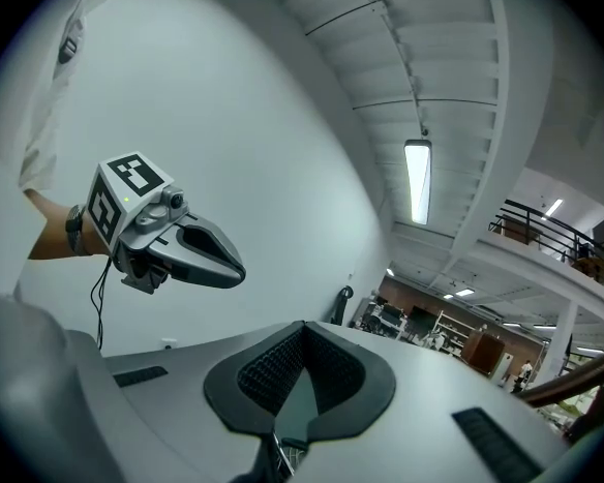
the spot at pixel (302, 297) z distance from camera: 54 in
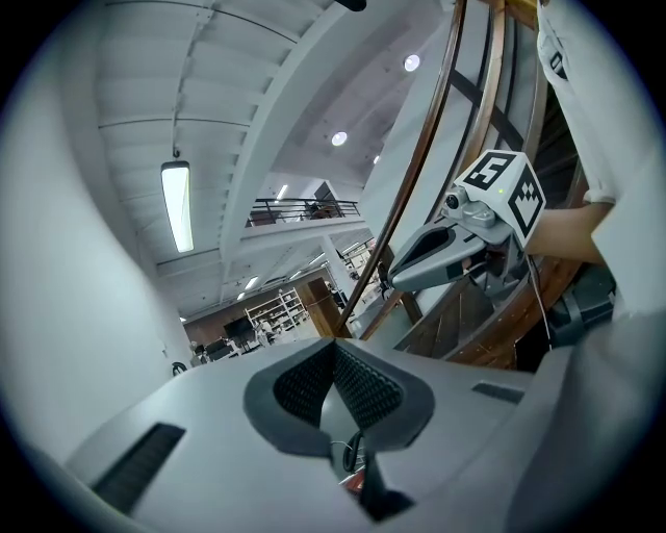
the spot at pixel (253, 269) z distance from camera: 176 in
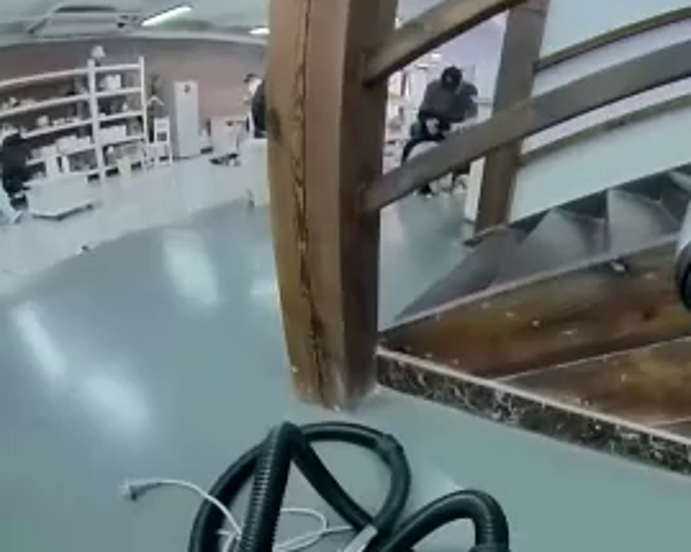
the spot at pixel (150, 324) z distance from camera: 53 in
